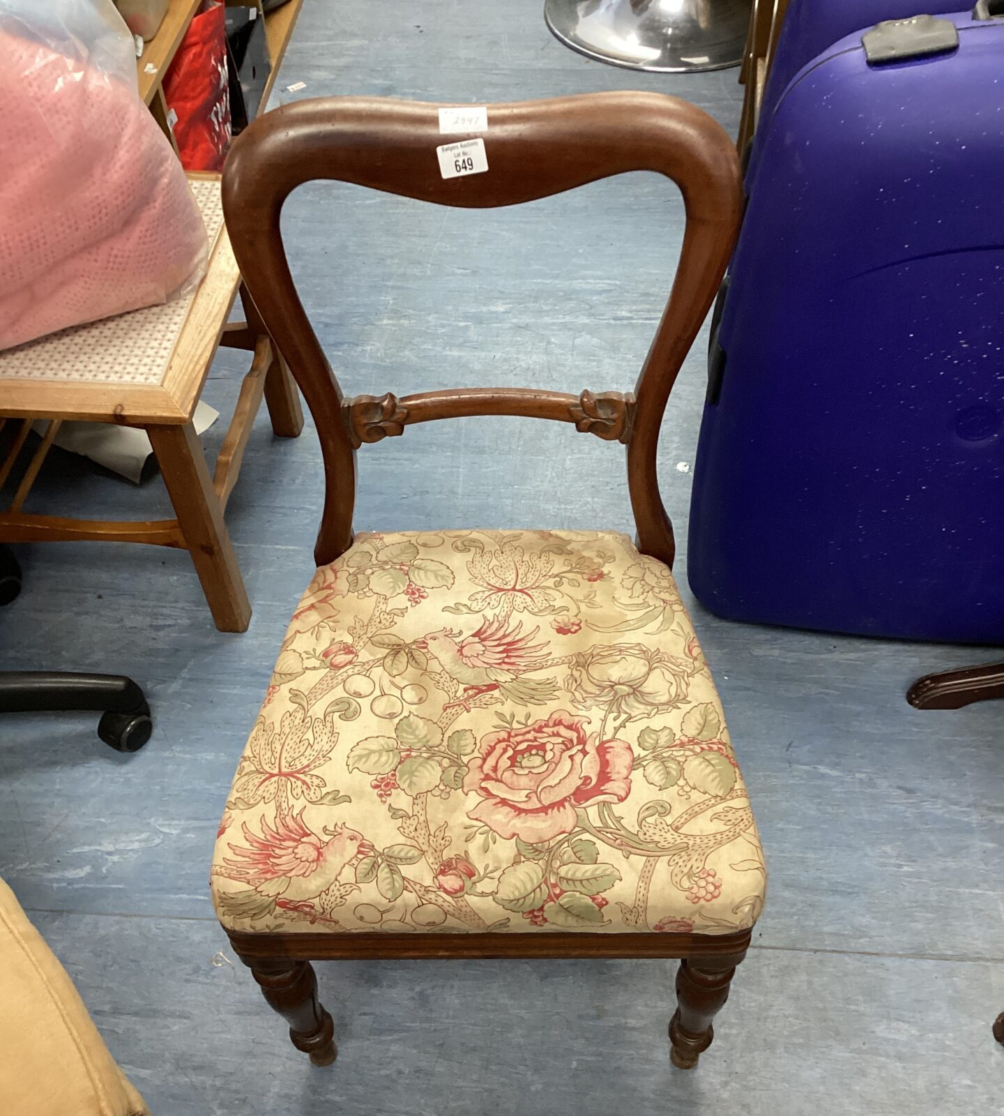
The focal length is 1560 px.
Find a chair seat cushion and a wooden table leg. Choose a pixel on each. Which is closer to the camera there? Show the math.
Chair seat cushion: at (489, 750), depth ≈ 138.8 cm
Wooden table leg: at (203, 524), depth ≈ 183.0 cm
Comparison: 138.8 < 183.0
Answer: chair seat cushion
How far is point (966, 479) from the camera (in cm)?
164.1
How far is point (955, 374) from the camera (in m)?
1.53
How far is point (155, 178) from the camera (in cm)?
169.1
